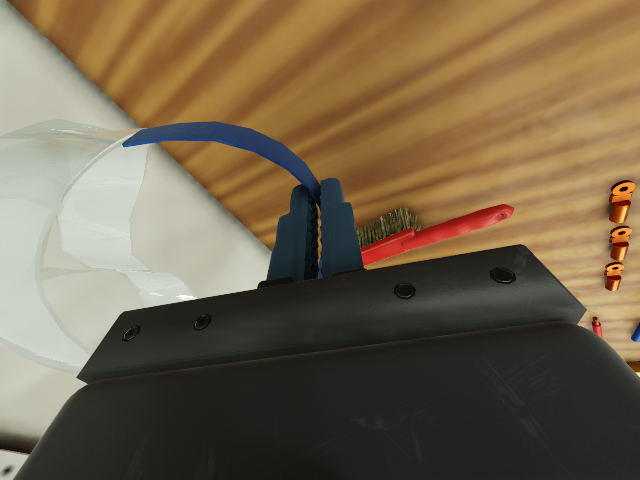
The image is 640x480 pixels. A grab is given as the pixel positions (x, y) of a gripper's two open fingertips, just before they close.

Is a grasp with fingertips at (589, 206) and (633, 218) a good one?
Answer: Yes

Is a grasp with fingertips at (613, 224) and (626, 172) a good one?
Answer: Yes

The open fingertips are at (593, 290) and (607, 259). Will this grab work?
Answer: No

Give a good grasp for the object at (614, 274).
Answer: [[599, 277], [628, 273]]

